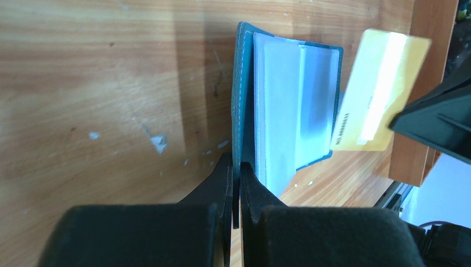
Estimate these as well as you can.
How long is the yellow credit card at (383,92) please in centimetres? 8.6 cm.
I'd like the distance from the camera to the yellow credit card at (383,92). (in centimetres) 17.2 cm.
